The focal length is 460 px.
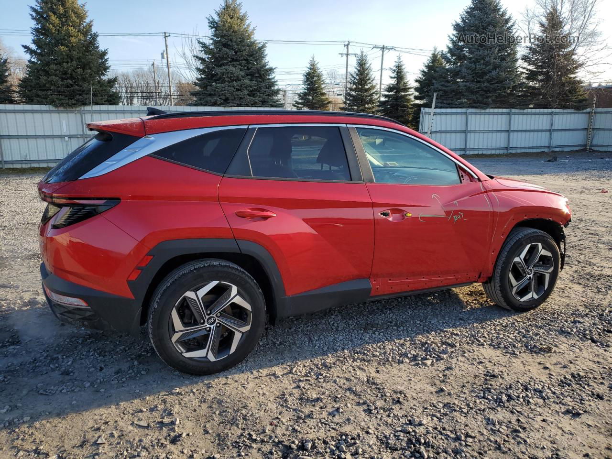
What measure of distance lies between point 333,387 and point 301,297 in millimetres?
677

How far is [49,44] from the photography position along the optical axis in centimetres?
2136

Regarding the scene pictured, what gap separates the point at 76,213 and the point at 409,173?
2.53 metres

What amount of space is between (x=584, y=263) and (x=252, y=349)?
4.54 m

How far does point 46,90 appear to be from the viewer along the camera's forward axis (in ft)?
69.9

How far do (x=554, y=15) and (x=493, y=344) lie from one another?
34.9 meters

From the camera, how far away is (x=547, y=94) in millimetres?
30000

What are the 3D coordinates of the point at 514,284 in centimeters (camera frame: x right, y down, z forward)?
(189, 50, 415)

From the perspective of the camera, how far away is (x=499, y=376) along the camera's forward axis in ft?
10.3

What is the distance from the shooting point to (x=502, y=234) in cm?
405

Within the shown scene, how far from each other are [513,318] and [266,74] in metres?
23.4

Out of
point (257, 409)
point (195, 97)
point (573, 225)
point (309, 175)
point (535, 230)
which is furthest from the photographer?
point (195, 97)

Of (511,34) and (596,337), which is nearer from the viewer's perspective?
(596,337)

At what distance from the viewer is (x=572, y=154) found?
83.1 feet

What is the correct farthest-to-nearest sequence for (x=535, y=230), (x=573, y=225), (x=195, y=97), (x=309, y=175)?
(x=195, y=97), (x=573, y=225), (x=535, y=230), (x=309, y=175)

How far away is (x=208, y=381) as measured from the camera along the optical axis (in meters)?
3.14

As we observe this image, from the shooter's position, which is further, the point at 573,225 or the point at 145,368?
the point at 573,225

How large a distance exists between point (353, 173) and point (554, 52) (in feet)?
107

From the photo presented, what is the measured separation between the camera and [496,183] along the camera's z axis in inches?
163

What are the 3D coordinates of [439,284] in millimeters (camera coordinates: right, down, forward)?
(1146, 475, 3934)

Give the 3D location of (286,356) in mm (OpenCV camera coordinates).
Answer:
(-151, 970, 3480)

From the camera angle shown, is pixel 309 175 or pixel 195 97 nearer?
pixel 309 175

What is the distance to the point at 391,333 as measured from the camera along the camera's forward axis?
12.6 ft
